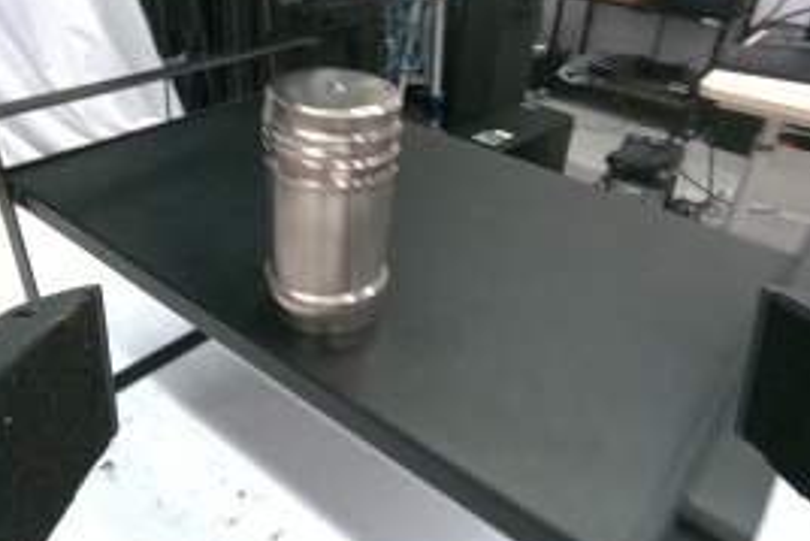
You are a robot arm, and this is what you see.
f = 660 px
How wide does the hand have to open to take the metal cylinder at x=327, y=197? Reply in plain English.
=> I'd say 0.04 metres.
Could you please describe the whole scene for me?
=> A shiny silver metal container with raised rings stands on a flat black tabletop, with dark gripper fingers visible at the left and right edges. Behind it is a cluttered room with dark furniture, cables, white fabric and part of a light-coloured desk. The picture is slightly blurry.
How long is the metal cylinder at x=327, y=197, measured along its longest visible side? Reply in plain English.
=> I'd guess 0.09 metres.
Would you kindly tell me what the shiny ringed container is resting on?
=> A black tabletop
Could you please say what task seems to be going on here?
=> A gripper seems to be approaching a metal container, perhaps to pick it up.
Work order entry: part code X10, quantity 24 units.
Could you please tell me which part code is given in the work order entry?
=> X10
